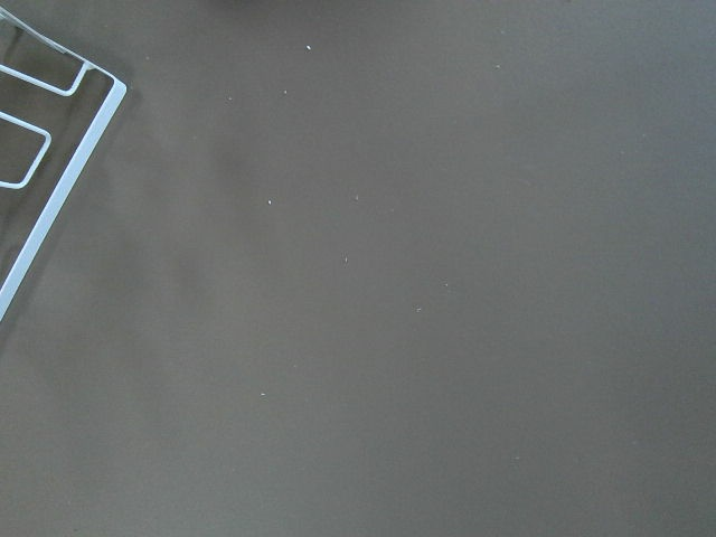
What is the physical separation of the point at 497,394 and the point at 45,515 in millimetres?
321

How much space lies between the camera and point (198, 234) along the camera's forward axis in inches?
14.08

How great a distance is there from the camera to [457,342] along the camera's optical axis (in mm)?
348

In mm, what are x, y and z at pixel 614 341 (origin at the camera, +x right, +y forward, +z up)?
(169, 344, -46)

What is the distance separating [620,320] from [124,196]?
0.346m

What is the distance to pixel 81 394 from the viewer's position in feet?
1.175

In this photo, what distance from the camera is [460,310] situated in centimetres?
34.9

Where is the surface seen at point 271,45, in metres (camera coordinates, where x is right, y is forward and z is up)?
(-0.060, 0.359, 0.156)

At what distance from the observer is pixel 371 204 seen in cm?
35.3

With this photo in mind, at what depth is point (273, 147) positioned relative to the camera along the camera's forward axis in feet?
1.171

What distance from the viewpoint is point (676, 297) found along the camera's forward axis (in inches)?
13.51

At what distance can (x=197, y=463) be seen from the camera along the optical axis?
1.159 ft

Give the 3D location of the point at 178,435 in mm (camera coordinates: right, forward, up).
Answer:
(-123, 354, -112)

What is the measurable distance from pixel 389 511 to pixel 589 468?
0.135 metres

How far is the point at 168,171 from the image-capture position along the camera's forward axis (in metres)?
0.359

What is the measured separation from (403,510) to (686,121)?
1.052 feet

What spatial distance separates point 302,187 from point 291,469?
7.51 inches

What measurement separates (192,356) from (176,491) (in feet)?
0.304
